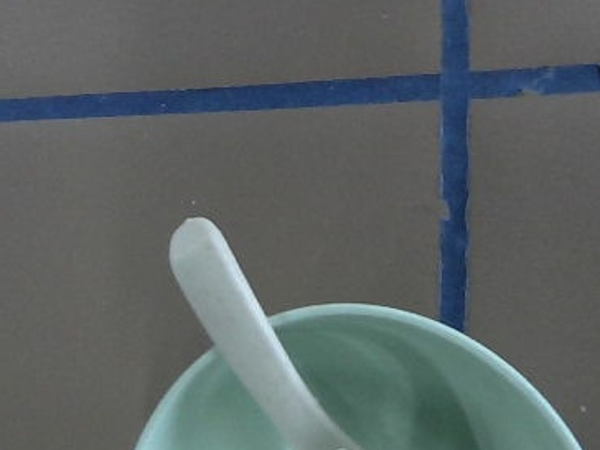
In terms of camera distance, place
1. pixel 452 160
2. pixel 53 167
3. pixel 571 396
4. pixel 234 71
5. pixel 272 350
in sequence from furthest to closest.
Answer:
pixel 53 167 > pixel 234 71 > pixel 452 160 > pixel 571 396 > pixel 272 350

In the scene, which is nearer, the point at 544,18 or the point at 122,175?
the point at 544,18

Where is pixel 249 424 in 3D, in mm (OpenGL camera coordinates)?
(-16, -63, -242)

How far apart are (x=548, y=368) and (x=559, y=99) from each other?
3.52 inches

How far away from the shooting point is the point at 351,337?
0.22 metres

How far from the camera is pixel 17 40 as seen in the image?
0.33 meters

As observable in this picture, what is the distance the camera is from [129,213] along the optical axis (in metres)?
0.30

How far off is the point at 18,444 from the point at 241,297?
142 mm

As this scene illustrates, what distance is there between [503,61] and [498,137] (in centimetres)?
2.7

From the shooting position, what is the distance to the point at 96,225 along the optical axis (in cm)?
30.4

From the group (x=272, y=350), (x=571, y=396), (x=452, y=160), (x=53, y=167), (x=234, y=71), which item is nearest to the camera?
(x=272, y=350)

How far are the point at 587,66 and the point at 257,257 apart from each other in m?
0.13

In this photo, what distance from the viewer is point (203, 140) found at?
29.4 centimetres

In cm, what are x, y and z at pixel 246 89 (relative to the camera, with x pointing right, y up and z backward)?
(-2.0, 5.2, -29.1)

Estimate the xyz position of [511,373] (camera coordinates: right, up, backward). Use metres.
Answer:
(0.054, -0.038, -0.193)

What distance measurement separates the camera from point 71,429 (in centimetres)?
29.5

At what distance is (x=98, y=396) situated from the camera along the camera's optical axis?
29.3 centimetres

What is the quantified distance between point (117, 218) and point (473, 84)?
0.14m

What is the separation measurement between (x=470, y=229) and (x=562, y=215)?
3.0cm

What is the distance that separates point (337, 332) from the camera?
0.712 ft

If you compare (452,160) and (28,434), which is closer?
(452,160)

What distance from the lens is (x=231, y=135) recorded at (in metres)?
0.29

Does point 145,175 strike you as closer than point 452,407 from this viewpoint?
No
